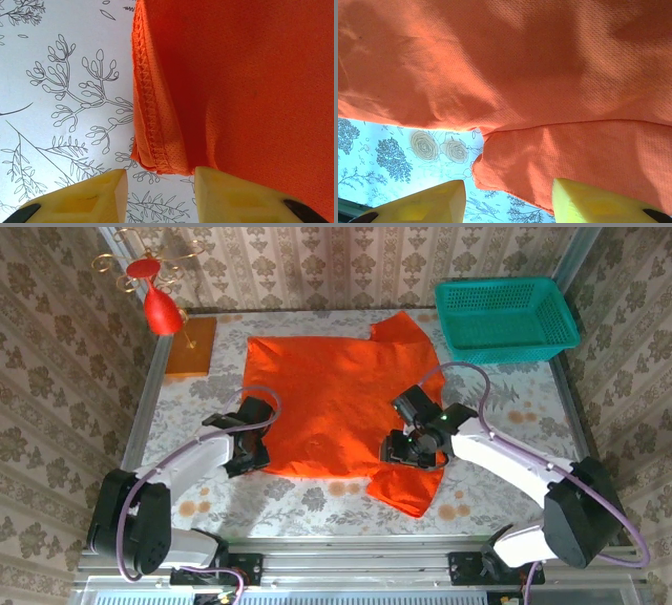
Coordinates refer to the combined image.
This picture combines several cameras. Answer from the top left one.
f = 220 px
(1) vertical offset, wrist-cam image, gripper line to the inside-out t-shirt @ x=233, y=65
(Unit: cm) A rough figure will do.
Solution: 4 up
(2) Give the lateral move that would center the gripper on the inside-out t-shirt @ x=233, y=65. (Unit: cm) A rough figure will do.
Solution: 4 to the right
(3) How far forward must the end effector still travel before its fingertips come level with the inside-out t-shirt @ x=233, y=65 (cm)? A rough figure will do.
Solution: 4
